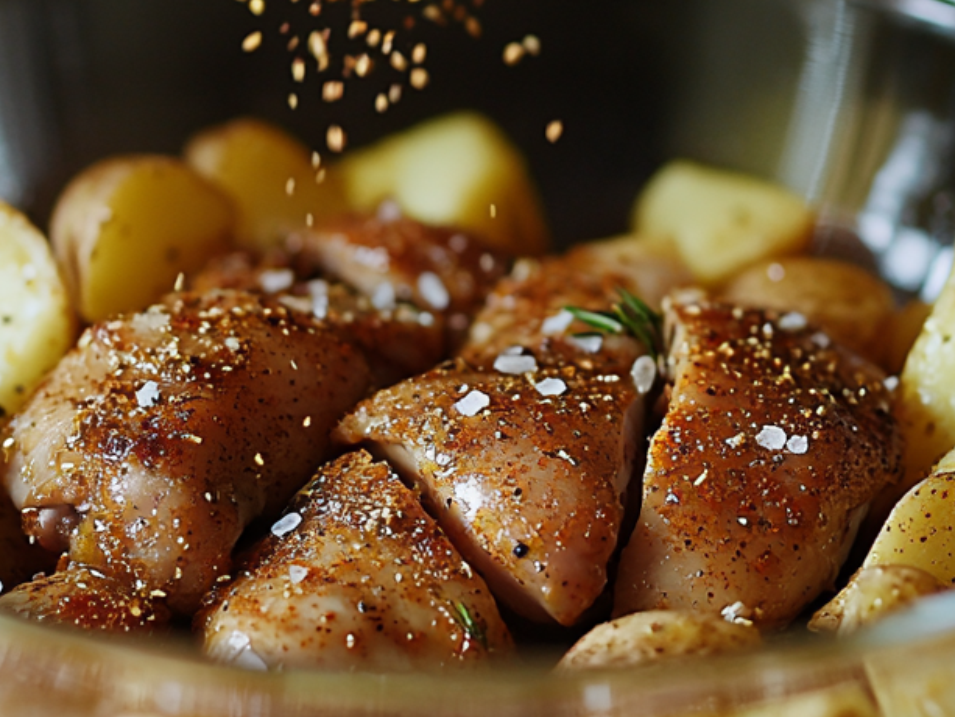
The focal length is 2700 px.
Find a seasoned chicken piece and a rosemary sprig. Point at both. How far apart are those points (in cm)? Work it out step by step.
Seasoned chicken piece: pixel (176, 434), depth ~ 52.0 cm
Rosemary sprig: pixel (622, 321), depth ~ 56.6 cm
Gap in the image plane ~ 9.2 cm
Depth gap = 56.6 - 52.0 = 4.6 cm
Straight-line distance = sqrt(gap in the image plane**2 + depth gap**2) = sqrt(9.2**2 + 4.6**2) = 10.3 cm
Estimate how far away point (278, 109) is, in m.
0.68
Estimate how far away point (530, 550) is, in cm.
49.8
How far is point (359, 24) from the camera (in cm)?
61.7
